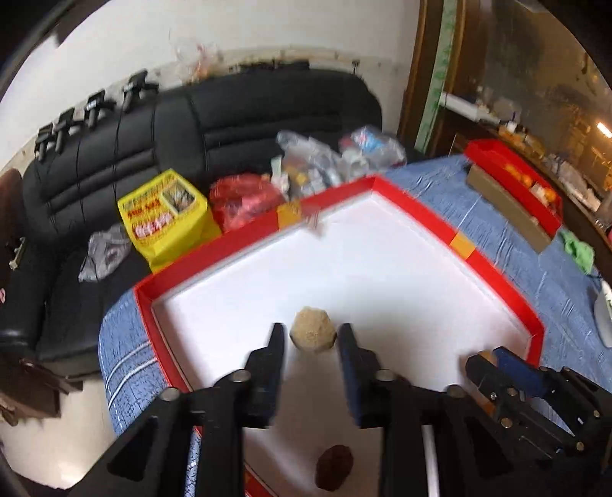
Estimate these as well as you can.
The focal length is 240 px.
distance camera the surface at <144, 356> It's about 12.5 cm away.
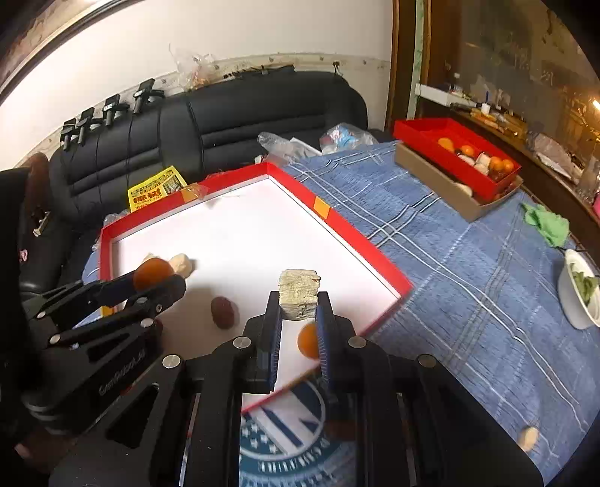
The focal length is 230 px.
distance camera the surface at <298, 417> It's about 13.6 cm away.
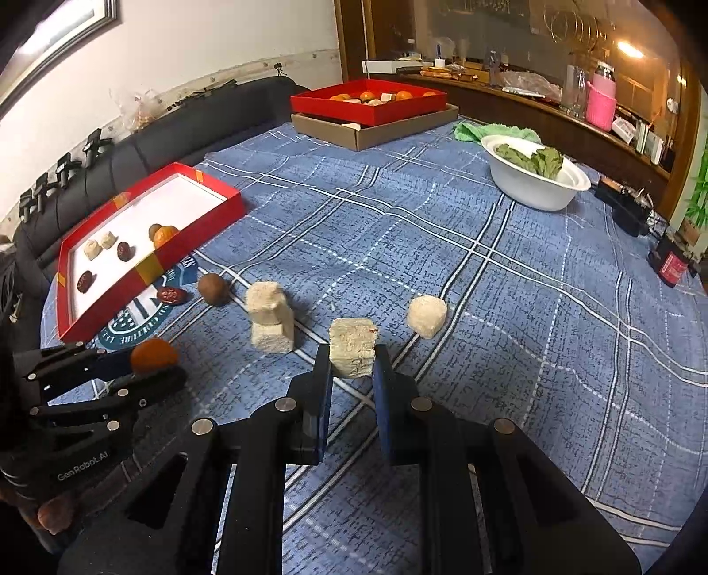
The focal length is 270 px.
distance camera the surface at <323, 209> It's about 27.4 cm away.
